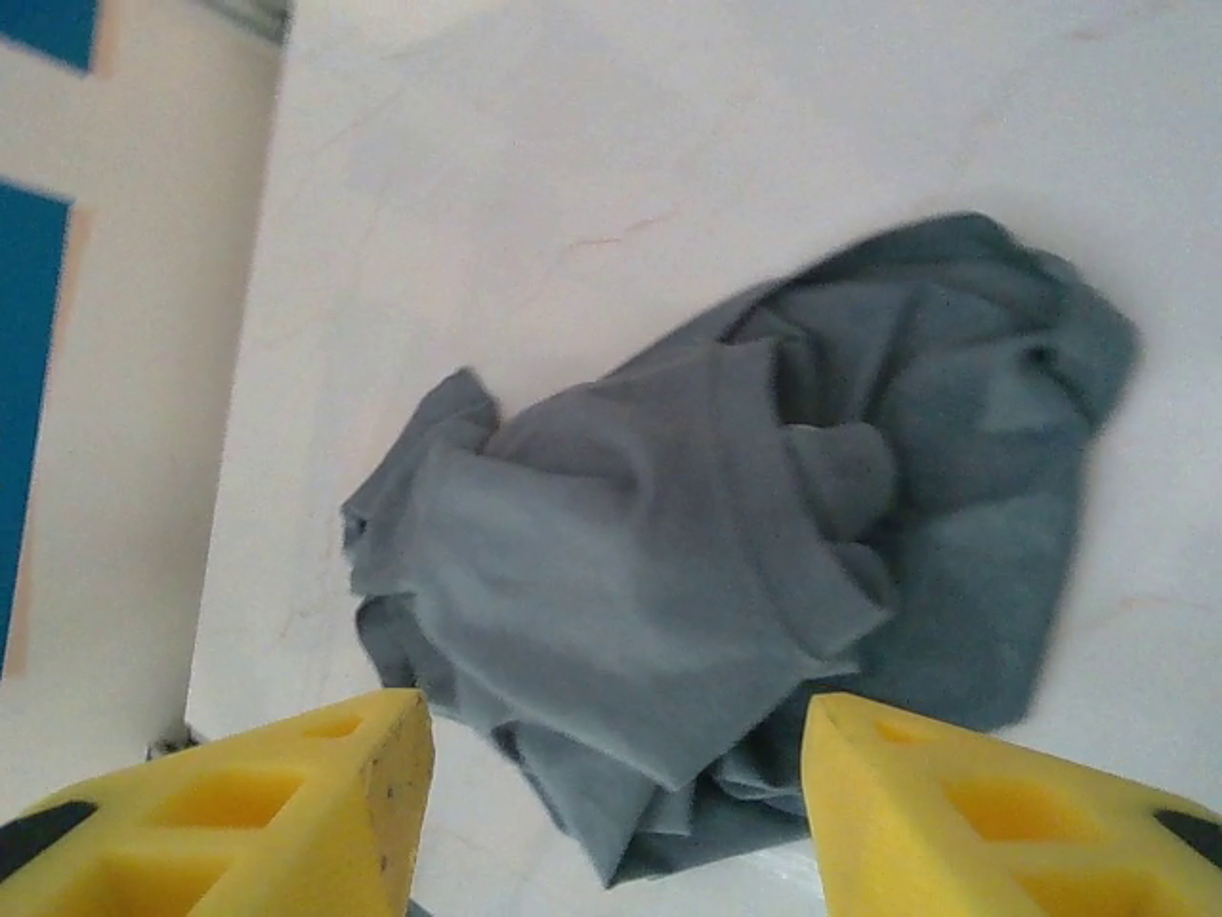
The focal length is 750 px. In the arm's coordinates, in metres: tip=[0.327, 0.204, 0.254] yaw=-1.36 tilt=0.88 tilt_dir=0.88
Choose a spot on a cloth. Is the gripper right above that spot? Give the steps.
Cloth: at (821, 495)
Where the gripper would land: (991, 644)
Error right in the image ≈ -0.041 m
Error up in the image ≈ 0.052 m
Image right, in the arm's axes = (cos(yaw), sin(yaw)) = (cos(-1.36), sin(-1.36)) = (0.209, -0.978)
Image up, in the arm's axes = (-sin(yaw), cos(yaw)) = (0.978, 0.209)
Move = error right × image right + error up × image up = -0.041 × (0.209, -0.978) + 0.052 × (0.978, 0.209) = (0.042, 0.051) m
Target = tip + move = (0.327, 0.204) + (0.042, 0.051) = (0.369, 0.255) m
Length of the move = √(0.042² + 0.051²) = 0.066 m
Lined up (within 0.02 m)? 0.066 ≥ 0.02, so no
